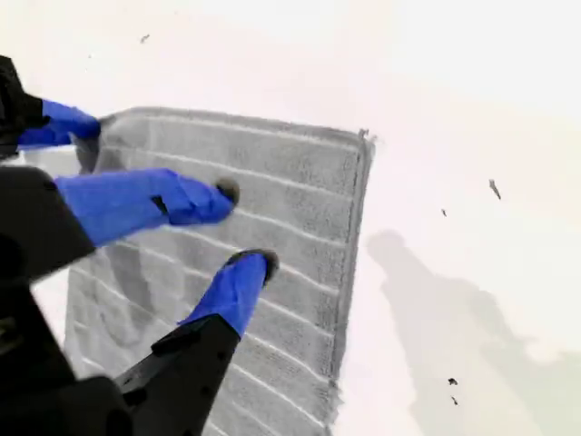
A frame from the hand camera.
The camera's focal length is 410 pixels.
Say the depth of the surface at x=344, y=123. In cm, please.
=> about 20.0 cm
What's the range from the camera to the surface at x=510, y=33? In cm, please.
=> about 15.6 cm
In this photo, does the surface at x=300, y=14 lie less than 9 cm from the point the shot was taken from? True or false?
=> false
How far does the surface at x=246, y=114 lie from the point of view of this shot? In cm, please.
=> about 23.5 cm
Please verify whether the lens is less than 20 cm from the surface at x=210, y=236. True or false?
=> false
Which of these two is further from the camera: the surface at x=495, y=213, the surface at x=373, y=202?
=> the surface at x=373, y=202
